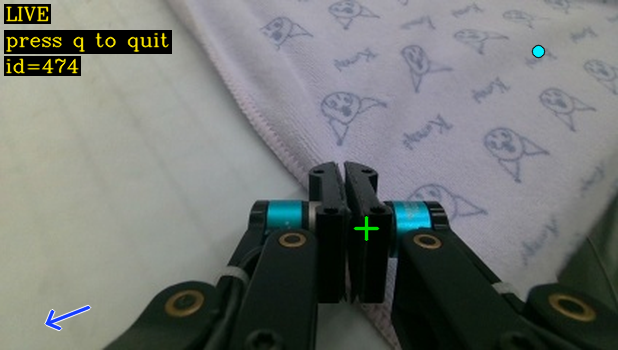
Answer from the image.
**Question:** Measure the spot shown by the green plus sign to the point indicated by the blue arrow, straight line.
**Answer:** 8.9 centimeters

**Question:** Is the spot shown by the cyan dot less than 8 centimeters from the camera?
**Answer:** No

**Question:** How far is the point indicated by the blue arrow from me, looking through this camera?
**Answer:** 8.5 centimeters

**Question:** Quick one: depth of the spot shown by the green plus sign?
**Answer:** 7.5 centimeters

